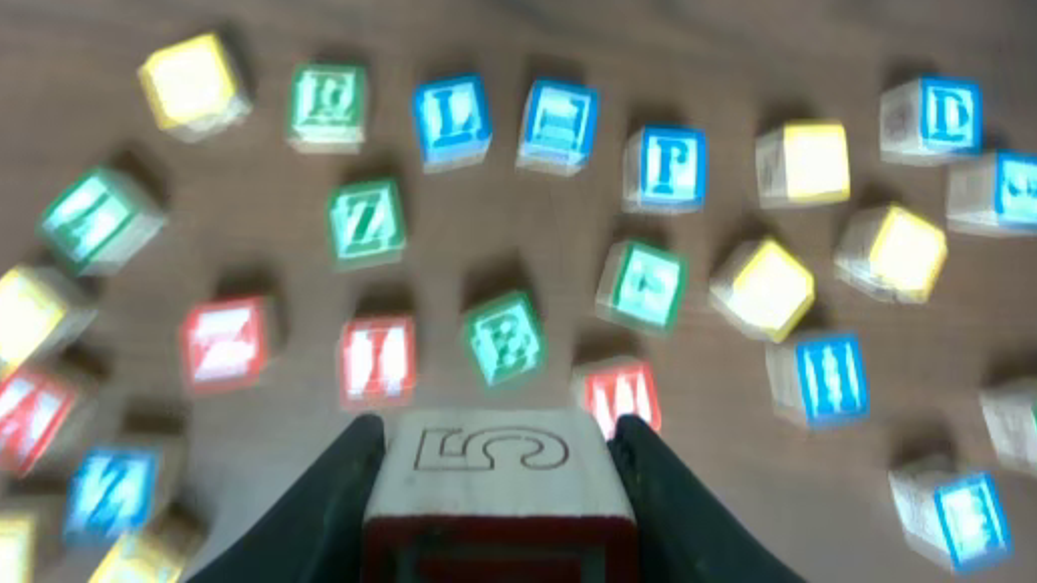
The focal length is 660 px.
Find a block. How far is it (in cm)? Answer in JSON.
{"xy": [933, 109], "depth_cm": 30.7}
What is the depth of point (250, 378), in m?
0.304
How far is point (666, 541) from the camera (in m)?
0.063
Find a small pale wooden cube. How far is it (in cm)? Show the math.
Pixel: (802, 163)
Edges: (798, 123), (805, 205)
Size in pixels = √((805 − 798)² + (205 − 123)²) = 82 px
Physical size ≈ 3.9 cm
Distance from the camera = focal length × physical size ÷ size in pixels = 660 × 3.9 ÷ 82 = 31.4 cm
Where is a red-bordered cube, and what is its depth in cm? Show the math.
Pixel: (378, 344)
Edges: (340, 361), (415, 361)
Size in pixels = 415 − 340 = 75 px
Physical size ≈ 3.2 cm
Distance from the camera = focal length × physical size ÷ size in pixels = 660 × 3.2 ÷ 75 = 28.2 cm
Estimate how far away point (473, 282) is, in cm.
31.5
